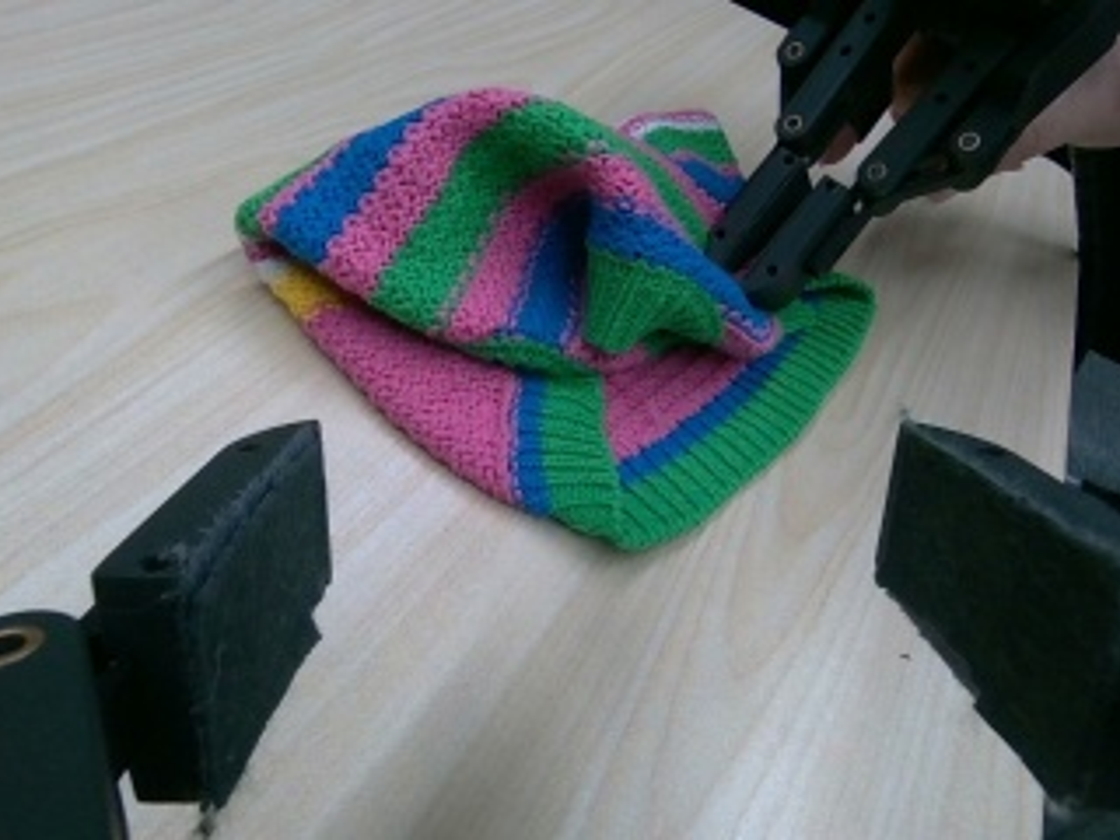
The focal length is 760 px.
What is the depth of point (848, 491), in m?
0.206
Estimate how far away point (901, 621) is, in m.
0.182
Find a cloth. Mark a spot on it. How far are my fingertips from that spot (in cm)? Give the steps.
Where the fingertips would meet: pixel (603, 470), depth ≈ 11.4 cm
Cloth: pixel (474, 253), depth ≈ 18.3 cm
Forward = object depth - fingertip depth = 18.3 - 11.4 = 6.9 cm
Right of the fingertips ≈ -2.5 cm
Down from the fingertips ≈ -4.8 cm
Total distance = √(forward² + right² + down²) = √(6.9² + (-2.5)² + (-4.8)²) = 8.8 cm
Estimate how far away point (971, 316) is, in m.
0.284
